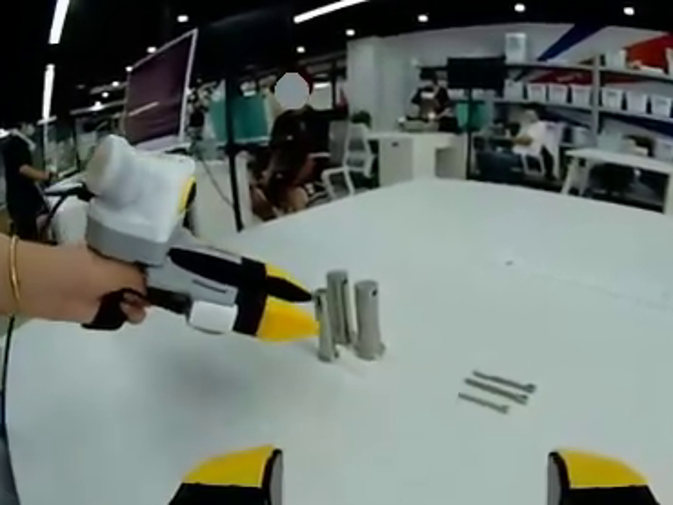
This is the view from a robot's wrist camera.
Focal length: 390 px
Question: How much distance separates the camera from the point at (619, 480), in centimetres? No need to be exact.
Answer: 6 cm

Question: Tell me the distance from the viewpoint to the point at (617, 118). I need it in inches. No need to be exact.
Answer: 150 in

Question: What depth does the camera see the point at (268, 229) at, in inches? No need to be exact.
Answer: 28 in

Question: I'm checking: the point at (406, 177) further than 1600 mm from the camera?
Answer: Yep

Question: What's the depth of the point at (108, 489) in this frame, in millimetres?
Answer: 187 mm

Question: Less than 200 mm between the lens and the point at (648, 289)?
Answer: Nope

